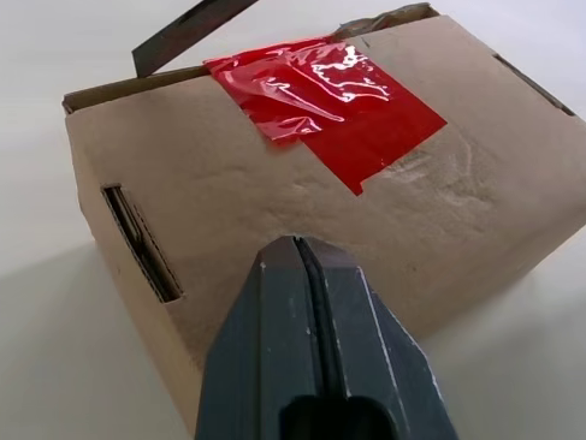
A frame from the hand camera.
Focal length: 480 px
Input: If I'm looking through this camera, how far away is the surface at (436, 52) (cm)?
Output: 16.3
Input: How much farther off is the surface at (509, 323) than the surface at (408, 108) (cm)?
Output: 3.7
Input: How much greater is the camera distance to the surface at (485, 321) than to the surface at (522, 103) (cm)?
Output: 2.4
Input: What distance separates the surface at (414, 357) from the surface at (408, 108) (cm)?
Output: 9.6
Input: camera to the surface at (414, 357) distance pls
(in cm)
Output: 6.2
